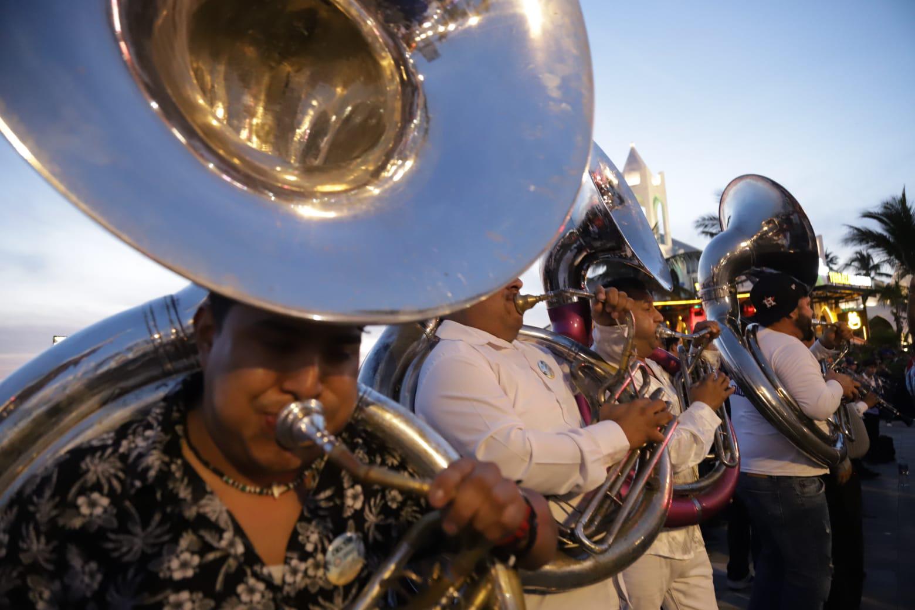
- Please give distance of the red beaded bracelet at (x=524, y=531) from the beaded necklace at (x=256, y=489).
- 32.8 cm.
